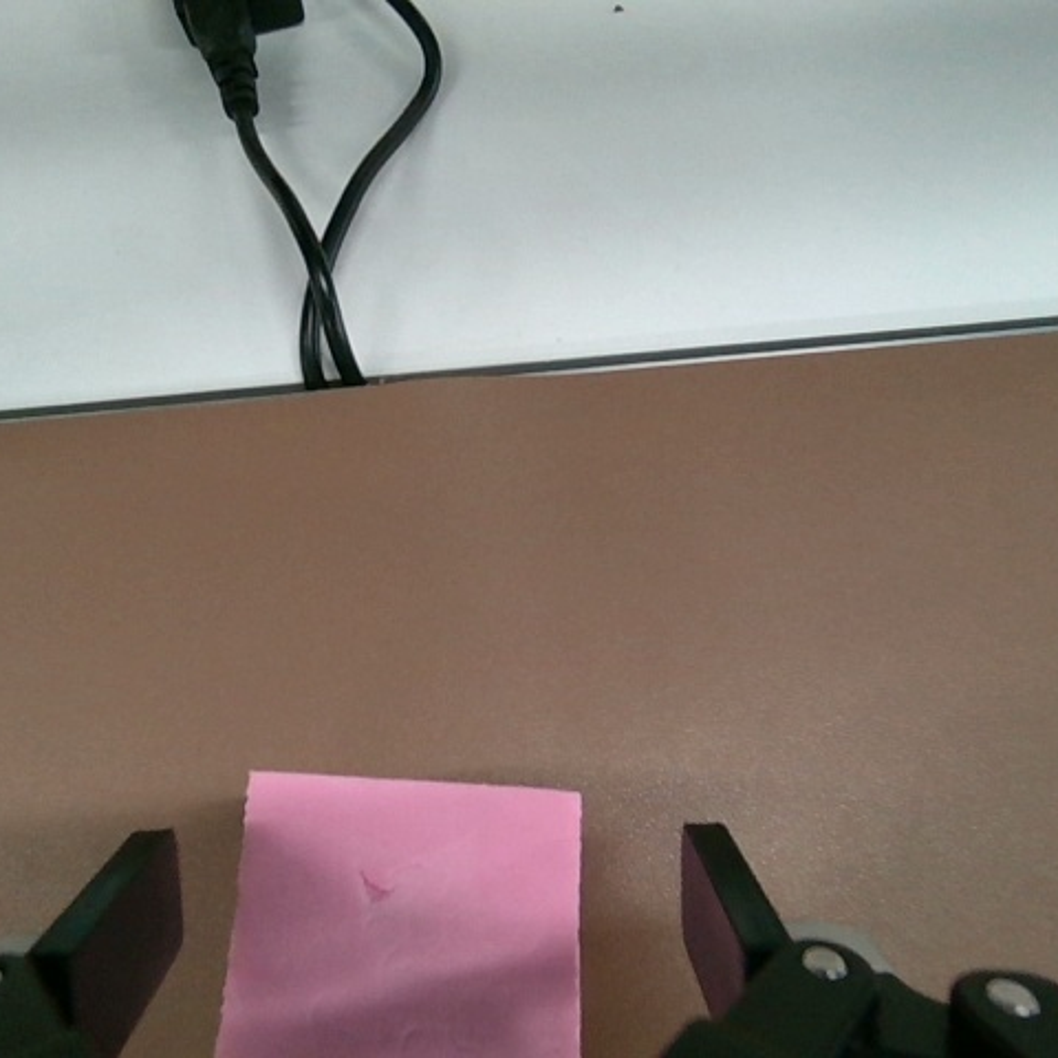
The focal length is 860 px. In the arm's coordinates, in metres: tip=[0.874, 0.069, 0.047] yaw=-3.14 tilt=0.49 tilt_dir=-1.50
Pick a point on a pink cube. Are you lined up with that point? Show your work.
Pink cube: pixel (404, 924)
Going straight down, the gripper lands at: (431, 842)
Error right in the image ≈ -0.004 m
Error up in the image ≈ -0.014 m
Image right, in the arm's axes = (cos(yaw), sin(yaw)) = (cos(-3.14), sin(-3.14)) = (-1.000, -0.002)
Image up, in the arm's axes = (-sin(yaw), cos(yaw)) = (0.002, -1.000)
Move = error right × image right + error up × image up = -0.004 × (-1.000, -0.002) + (-0.014) × (0.002, -1.000) = (0.004, 0.014) m
Goal = tip + move = (0.874, 0.069) + (0.004, 0.014) = (0.878, 0.083) m
Distance to move = √(0.004² + 0.014²) = 0.015 m
Lined up (within 0.02 m)? 0.015 < 0.02, so yes
